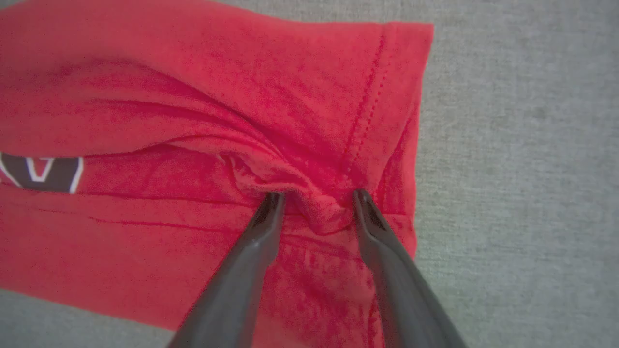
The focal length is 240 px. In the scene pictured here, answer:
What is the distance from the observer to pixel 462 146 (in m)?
0.10

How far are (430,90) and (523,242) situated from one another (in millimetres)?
74

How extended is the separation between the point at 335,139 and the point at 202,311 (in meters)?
0.07

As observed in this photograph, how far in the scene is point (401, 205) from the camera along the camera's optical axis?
0.10 meters

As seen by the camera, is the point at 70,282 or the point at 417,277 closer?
the point at 417,277

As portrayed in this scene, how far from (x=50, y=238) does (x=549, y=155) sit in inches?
9.17

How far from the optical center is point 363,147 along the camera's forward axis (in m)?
0.10

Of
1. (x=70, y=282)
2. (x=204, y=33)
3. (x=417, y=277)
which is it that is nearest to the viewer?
(x=417, y=277)

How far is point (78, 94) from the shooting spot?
107 mm

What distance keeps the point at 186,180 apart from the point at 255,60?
61mm

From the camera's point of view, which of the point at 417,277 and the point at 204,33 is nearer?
the point at 417,277

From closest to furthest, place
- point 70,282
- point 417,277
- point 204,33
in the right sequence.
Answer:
point 417,277, point 204,33, point 70,282

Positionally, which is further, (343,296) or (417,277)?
(343,296)

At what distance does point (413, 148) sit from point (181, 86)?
0.331ft

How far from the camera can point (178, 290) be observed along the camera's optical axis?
0.358 ft

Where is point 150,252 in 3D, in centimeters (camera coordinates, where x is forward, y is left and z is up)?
(10.9, 7.4, -3.7)

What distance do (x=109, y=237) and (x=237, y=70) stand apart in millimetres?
99

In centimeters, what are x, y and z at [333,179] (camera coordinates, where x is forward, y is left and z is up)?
(10.2, -1.0, -0.3)

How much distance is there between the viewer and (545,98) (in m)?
0.10

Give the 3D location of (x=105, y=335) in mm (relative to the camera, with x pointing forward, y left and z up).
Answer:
(119, 107, -85)

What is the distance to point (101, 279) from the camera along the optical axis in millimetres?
113

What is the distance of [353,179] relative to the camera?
101 millimetres

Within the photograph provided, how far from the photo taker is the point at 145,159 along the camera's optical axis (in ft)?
0.37
